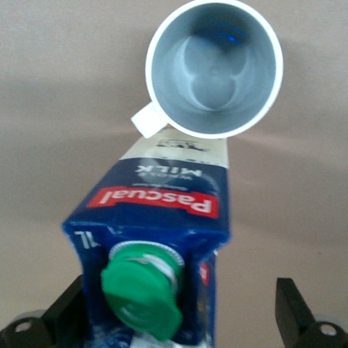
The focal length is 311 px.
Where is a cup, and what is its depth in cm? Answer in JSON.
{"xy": [213, 66], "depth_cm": 27.4}
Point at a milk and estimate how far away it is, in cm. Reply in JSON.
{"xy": [157, 223], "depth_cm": 11.2}
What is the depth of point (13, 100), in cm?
29.2
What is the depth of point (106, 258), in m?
0.116
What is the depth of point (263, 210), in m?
0.321
